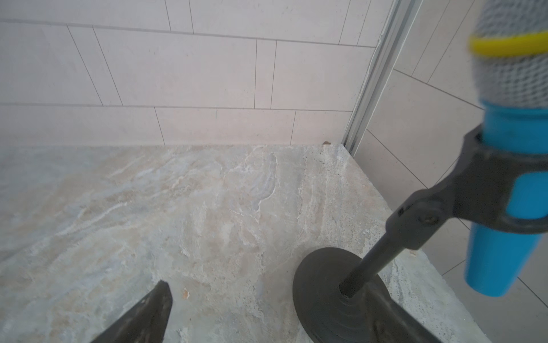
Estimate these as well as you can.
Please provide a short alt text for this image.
A blue, grey and yellow object in a black holder on a marbled countertop beside tiled walls.

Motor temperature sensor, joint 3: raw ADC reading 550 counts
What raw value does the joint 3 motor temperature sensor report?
The sensor reports a raw value of 550 counts.

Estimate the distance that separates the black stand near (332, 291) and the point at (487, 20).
approximately 236 mm

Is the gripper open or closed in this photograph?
It is open.

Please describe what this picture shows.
A black stand with a round base holds a blue object with a grey top and a yellow band on a marbled surface, with light tiled walls behind and dark gripper fingers at the bottom edge.

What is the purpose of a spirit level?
A spirit level is used to check whether a surface is horizontal or vertical.

